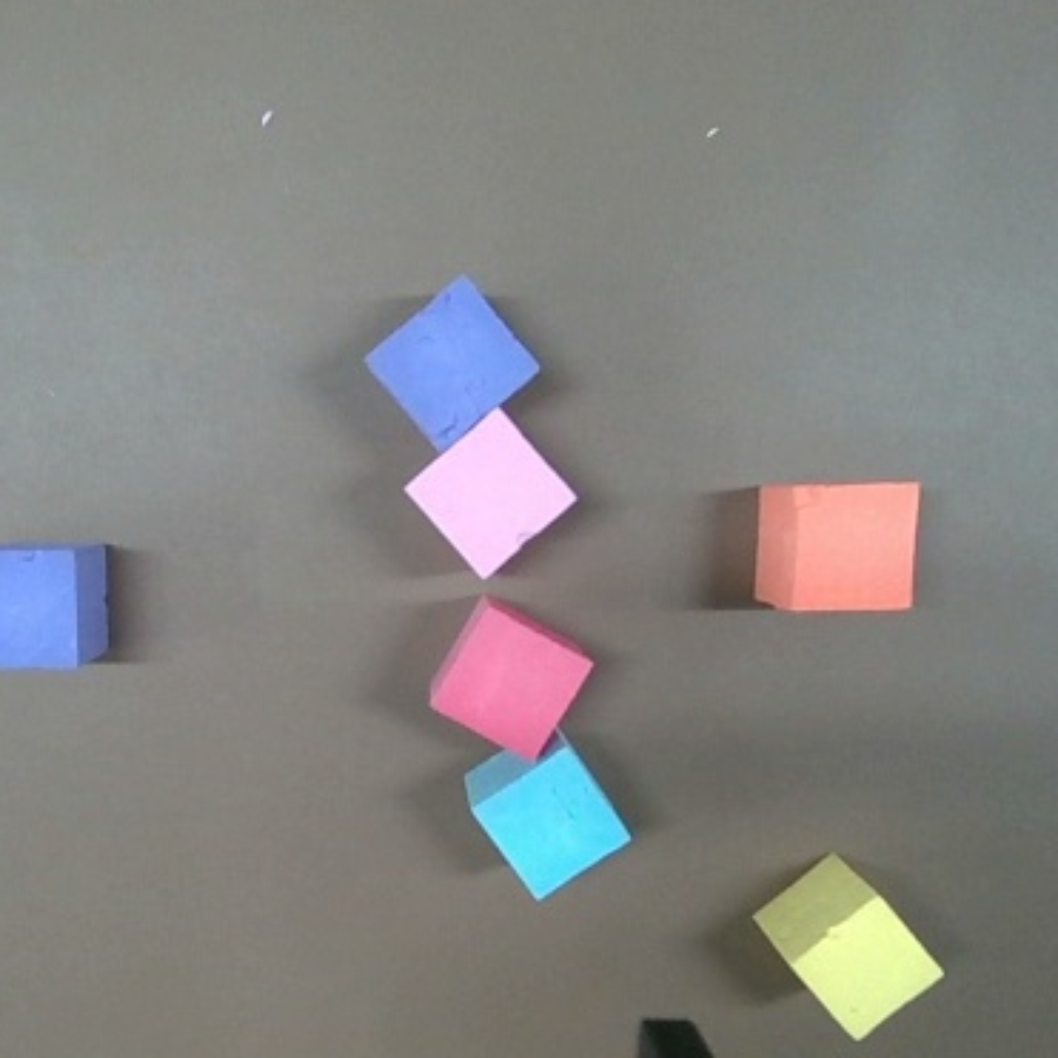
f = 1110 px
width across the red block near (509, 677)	65 mm
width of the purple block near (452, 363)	60 mm
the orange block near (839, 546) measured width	74 mm
